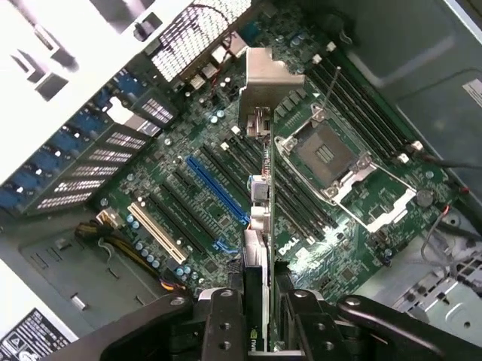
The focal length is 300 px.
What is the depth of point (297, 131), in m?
0.329
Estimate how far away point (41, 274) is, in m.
0.213
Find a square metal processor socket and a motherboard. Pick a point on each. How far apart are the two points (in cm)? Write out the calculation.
Square metal processor socket: pixel (324, 152), depth ≈ 33.5 cm
Motherboard: pixel (181, 198), depth ≈ 33.4 cm
Gap across the image ≈ 16.9 cm
Depth gap = 33.5 − 33.4 = 0.1 cm
Distance = √(gap across the image² + depth gap²) = √(16.9² + 0.1²) = 16.9 cm
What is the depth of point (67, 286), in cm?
22.3
